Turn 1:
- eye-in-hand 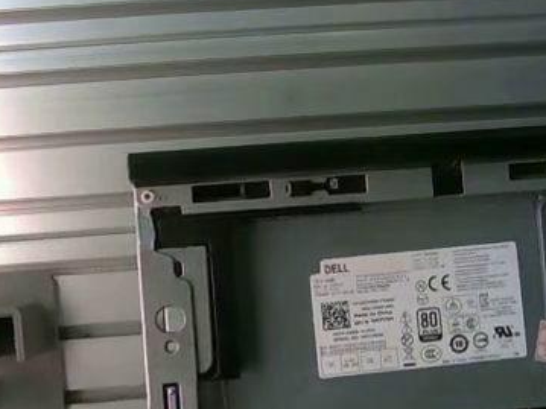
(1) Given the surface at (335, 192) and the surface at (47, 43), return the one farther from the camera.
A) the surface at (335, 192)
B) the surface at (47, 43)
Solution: B
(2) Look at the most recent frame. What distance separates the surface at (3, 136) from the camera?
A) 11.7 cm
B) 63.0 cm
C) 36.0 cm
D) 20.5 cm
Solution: C
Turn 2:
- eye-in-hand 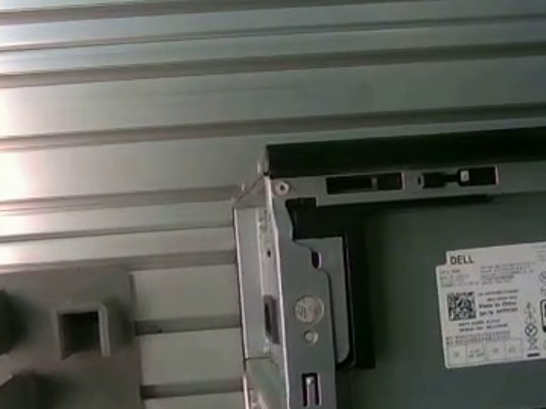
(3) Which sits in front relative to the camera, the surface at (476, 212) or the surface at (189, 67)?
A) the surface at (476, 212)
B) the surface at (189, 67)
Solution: A
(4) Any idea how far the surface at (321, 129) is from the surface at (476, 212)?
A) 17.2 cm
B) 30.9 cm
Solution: A
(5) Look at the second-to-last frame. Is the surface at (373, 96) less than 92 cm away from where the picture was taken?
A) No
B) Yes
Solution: B
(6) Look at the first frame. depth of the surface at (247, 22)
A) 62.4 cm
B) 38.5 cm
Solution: B
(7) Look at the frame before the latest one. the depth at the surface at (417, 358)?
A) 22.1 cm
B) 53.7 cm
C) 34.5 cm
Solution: A
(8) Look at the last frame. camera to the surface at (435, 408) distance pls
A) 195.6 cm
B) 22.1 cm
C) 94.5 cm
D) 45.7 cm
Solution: B
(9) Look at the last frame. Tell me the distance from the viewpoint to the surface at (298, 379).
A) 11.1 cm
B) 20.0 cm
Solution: B
